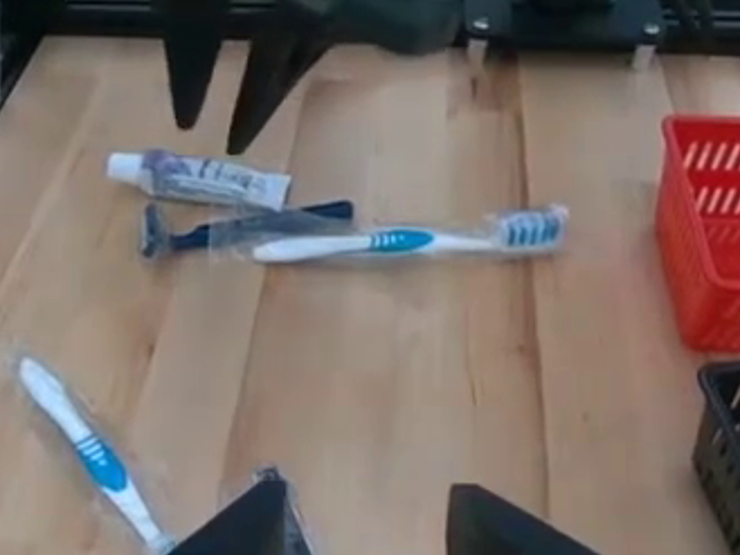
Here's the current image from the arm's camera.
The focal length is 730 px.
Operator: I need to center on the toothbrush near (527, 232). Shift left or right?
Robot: Pretty sure it's right.
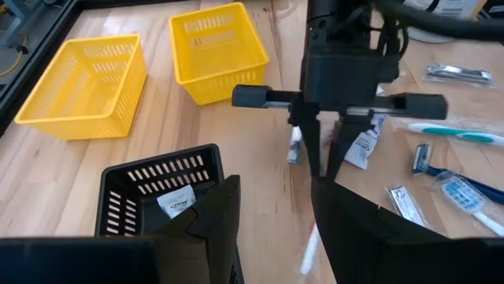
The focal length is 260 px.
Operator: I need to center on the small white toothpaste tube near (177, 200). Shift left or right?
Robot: Pretty sure it's left.
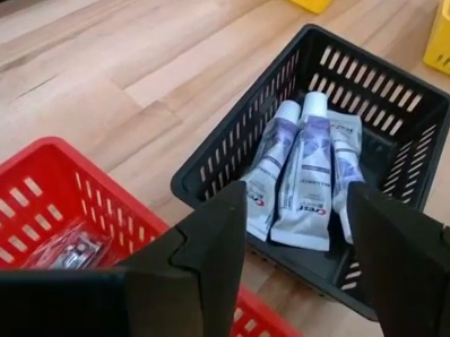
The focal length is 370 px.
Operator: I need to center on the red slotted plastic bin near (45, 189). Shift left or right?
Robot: Pretty sure it's left.
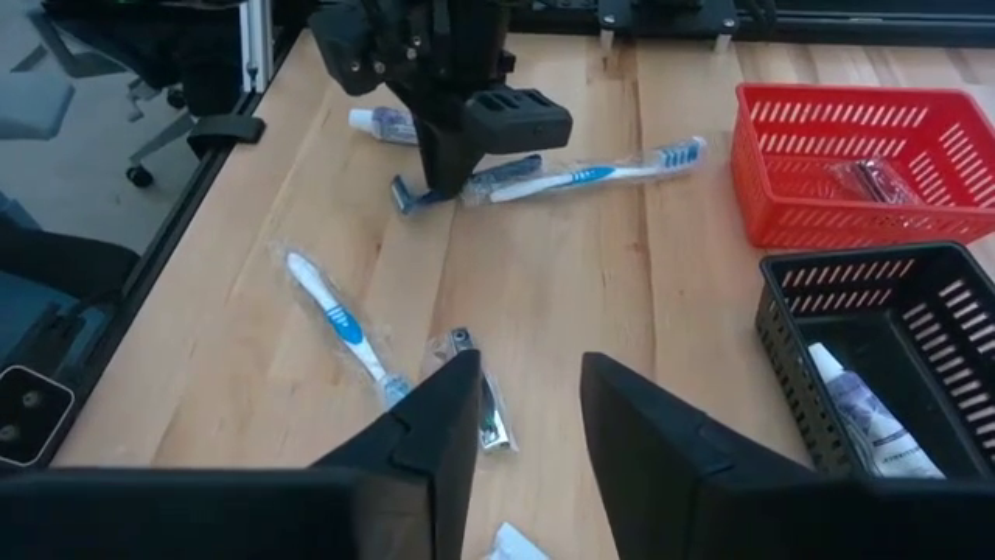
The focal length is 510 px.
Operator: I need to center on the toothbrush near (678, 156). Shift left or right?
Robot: Pretty sure it's right.
